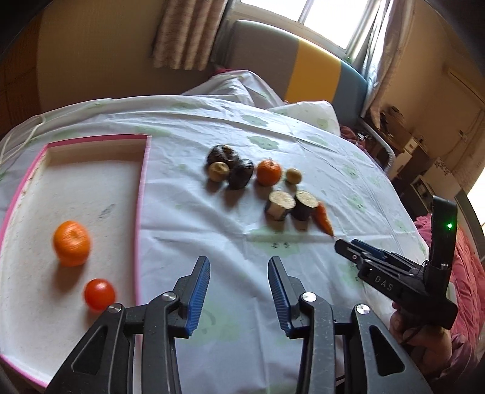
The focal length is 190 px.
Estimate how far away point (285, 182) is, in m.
0.29
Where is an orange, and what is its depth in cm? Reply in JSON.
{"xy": [268, 171], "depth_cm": 24.9}
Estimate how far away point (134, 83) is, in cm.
84.2
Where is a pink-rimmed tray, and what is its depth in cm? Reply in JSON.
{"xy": [90, 181], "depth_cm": 18.0}
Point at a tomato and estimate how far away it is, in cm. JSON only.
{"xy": [100, 294], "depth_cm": 10.1}
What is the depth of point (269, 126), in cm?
40.0
